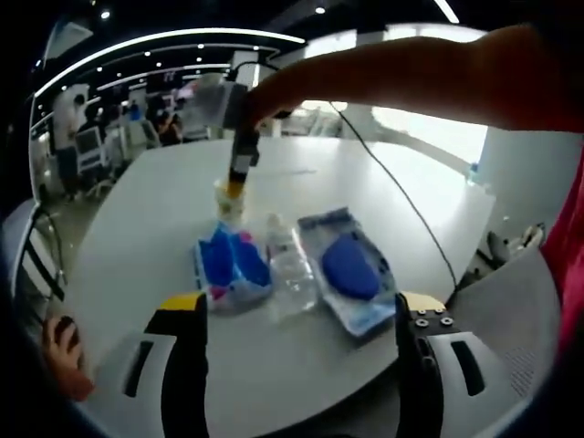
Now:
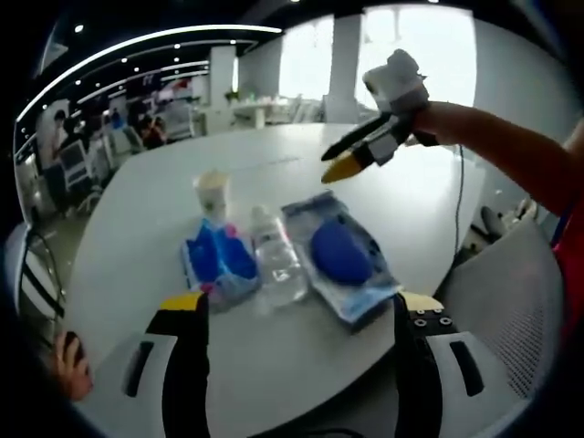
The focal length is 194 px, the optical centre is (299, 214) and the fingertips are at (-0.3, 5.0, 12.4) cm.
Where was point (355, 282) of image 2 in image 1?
[364, 297]
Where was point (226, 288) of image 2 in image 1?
[238, 294]
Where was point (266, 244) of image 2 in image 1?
[282, 254]
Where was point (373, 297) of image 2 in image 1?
[380, 314]
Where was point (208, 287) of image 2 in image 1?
[220, 291]
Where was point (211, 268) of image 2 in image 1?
[224, 272]
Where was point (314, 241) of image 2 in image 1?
[327, 255]
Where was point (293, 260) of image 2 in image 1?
[307, 272]
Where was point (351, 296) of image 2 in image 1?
[359, 310]
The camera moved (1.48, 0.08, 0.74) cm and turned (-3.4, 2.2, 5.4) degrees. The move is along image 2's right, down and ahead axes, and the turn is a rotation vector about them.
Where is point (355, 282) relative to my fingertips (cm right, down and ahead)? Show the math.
In image 1: (364, 297)
Lens distortion: too large to triangulate
Depth by eye ~ 24.8 cm
Right of the camera ~ 7.7 cm
Down from the camera ~ 9.3 cm
From the fingertips = (right, down, depth) - fingertips = (7.7, 9.3, 24.8) - (-0.3, 5.0, 12.4) = (8.0, 4.3, 12.4) cm
Between the fingers? no
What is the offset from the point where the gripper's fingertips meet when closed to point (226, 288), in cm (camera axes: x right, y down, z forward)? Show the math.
In image 1: (238, 294)
Lens distortion: too large to triangulate
Depth by eye ~ 21.3 cm
Right of the camera ~ -9.0 cm
Down from the camera ~ 9.0 cm
From the fingertips = (right, down, depth) - fingertips = (-9.0, 9.0, 21.3) - (-0.3, 5.0, 12.4) = (-8.7, 4.0, 8.9) cm
Between the fingers? no
